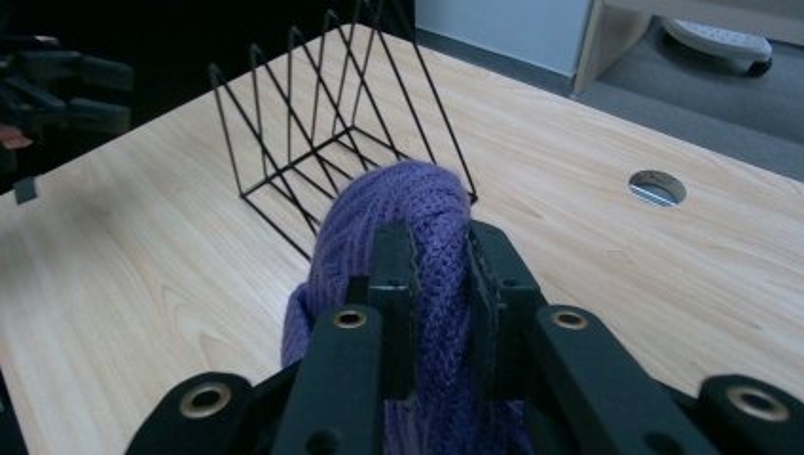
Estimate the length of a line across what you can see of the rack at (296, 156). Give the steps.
True span ≈ 27.0 cm
Opposite edges: (234, 171), (437, 92)
Apparent span = √((437 - 234)² + (171 - 92)²) = 218 px
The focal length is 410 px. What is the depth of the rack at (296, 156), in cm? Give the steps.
Depth = focal length × true span / apparent span = 410 × 27.0 / 218 = 50.8 cm
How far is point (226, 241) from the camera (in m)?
0.397
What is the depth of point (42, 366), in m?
0.324
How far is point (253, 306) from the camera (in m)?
0.346
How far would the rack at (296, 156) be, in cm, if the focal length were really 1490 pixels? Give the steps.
Depth = focal length × true span / apparent span = 1490 × 27.0 / 218 = 184.5 cm
